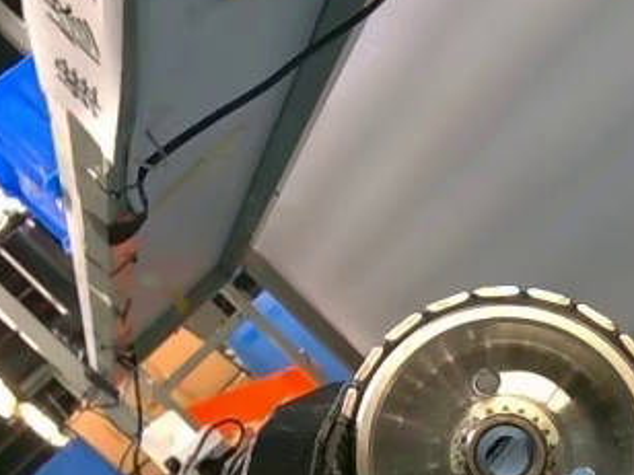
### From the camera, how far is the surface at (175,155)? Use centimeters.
53.7 centimeters

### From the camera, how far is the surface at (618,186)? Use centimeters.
68.9 centimeters

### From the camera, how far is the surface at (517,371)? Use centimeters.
9.1 centimeters

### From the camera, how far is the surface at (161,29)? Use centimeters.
35.5 centimeters

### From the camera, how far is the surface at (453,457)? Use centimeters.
8.9 centimeters

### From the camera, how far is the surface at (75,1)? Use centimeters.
32.8 centimeters

